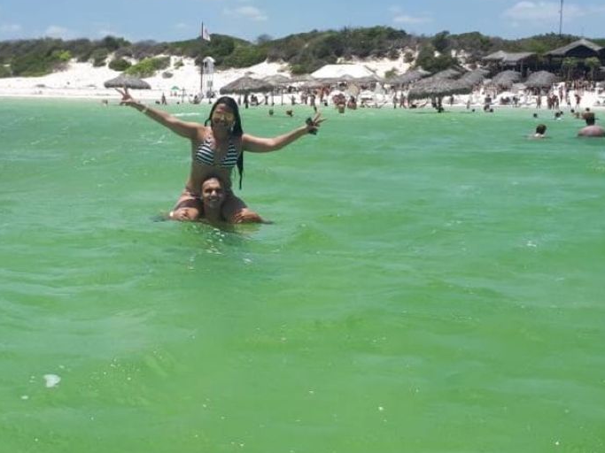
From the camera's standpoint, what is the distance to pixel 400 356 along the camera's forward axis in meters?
4.67

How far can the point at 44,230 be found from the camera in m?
8.32

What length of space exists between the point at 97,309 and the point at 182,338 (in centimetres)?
89

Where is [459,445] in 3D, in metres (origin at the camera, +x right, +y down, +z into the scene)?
(0.63, 0.89, 3.59)

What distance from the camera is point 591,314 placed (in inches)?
227

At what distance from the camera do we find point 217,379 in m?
4.19

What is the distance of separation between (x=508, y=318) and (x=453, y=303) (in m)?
0.42

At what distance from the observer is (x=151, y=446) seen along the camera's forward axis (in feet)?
11.2

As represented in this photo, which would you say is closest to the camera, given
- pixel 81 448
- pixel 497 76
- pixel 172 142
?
pixel 81 448

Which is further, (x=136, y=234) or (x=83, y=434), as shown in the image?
(x=136, y=234)

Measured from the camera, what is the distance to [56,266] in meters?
6.61

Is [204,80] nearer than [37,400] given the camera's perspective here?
No

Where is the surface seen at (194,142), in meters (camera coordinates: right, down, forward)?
(-1.04, -0.81, 8.04)

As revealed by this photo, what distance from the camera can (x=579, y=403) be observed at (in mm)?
4130

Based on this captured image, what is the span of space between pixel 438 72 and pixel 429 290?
60.0 meters

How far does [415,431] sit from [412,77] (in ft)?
184

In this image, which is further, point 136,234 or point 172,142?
point 172,142

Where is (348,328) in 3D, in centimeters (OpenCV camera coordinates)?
(26, 60, 509)

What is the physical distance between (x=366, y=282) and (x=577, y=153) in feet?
55.2

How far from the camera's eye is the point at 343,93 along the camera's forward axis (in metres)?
61.2

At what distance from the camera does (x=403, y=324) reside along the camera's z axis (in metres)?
5.26

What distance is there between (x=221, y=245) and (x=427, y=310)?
2.37m

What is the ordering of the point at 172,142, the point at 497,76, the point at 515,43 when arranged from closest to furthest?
the point at 172,142 < the point at 497,76 < the point at 515,43
